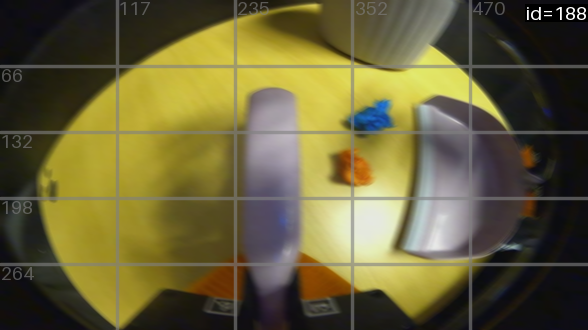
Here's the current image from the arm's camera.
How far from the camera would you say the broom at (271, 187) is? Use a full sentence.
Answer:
The camera is separated from the broom at (271, 187) by 10.0 centimetres.
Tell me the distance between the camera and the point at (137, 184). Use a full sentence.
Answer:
The estimated depth of the point at (137, 184) from the camera is 16.2 centimetres.
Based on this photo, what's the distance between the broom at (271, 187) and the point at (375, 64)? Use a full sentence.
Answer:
Going straight from the broom at (271, 187) to the point at (375, 64) covers 27.3 centimetres.
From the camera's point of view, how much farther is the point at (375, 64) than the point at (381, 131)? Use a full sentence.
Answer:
From the camera, the point at (375, 64) is more distant than the point at (381, 131) by 3.4 centimetres.
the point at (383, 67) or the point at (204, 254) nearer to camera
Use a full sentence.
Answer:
From the camera's viewpoint, the closer of the point at (383, 67) and the point at (204, 254) is the point at (204, 254).
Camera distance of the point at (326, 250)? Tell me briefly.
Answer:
The camera depth at the point at (326, 250) is 16.2 centimetres.
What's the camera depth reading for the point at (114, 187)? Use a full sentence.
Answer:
From the look of it, the point at (114, 187) is 15.7 centimetres from the camera.
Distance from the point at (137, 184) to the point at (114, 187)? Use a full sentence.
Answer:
The point at (137, 184) lies at a distance from the point at (114, 187) of about 4.8 centimetres.
